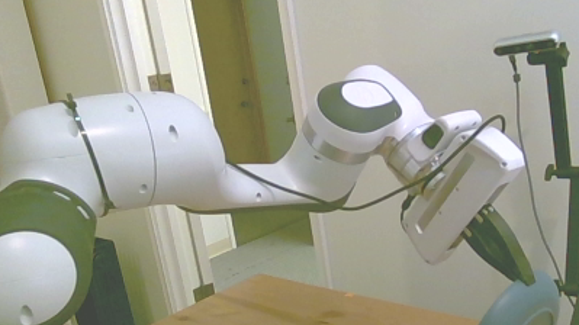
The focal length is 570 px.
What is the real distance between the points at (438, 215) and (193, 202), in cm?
29.6
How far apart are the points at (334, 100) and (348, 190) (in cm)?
13.4
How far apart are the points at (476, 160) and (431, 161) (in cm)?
6.1
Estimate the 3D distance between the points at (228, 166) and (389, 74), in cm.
24.2
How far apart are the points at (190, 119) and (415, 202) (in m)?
0.316
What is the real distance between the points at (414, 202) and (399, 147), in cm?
8.0
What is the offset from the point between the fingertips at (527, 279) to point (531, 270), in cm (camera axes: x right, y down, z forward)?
0.4, -1.0, -0.2
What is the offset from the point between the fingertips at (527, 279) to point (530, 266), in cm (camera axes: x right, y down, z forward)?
0.4, -1.5, 0.1
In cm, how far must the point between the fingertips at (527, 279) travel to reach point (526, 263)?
1.8
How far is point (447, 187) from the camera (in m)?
0.687
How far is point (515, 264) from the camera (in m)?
0.641
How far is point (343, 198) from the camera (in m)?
0.740
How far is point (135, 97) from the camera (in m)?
0.520
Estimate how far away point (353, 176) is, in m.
0.708
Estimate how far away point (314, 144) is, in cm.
67.3
